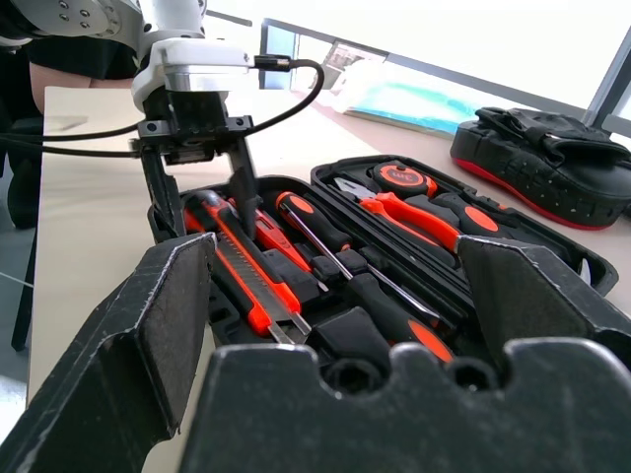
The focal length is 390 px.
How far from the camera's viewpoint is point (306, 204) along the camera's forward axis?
1.039ft

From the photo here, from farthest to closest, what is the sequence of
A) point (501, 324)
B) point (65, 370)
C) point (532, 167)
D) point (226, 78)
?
1. point (532, 167)
2. point (226, 78)
3. point (501, 324)
4. point (65, 370)

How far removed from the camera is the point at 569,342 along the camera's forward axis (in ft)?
0.168

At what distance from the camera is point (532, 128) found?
0.441 m

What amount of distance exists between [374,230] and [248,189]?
0.098 meters

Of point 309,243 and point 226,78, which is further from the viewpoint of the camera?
point 309,243

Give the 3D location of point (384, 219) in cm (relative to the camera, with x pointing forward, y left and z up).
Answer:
(31.2, -5.8, 1.2)

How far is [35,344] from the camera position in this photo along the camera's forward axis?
0.206 meters

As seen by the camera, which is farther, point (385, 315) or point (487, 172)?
point (487, 172)

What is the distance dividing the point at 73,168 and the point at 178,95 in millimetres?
211

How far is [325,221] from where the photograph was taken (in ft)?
0.990

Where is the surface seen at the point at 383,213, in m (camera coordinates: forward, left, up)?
(0.320, -0.059, 0.017)

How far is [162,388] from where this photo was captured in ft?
0.210

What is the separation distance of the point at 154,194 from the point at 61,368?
20.9 centimetres

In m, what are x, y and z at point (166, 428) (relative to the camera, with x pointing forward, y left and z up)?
(0.067, 0.025, -0.034)

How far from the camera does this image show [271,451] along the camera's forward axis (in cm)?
4.0

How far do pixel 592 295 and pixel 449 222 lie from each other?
267 millimetres

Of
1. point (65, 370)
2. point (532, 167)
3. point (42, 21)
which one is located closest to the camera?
point (65, 370)

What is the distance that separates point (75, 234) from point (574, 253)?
15.27 inches

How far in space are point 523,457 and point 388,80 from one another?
2.839 feet

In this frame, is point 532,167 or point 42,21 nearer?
point 42,21

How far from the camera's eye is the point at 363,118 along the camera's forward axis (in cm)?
65.7

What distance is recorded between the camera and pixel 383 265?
0.270 m
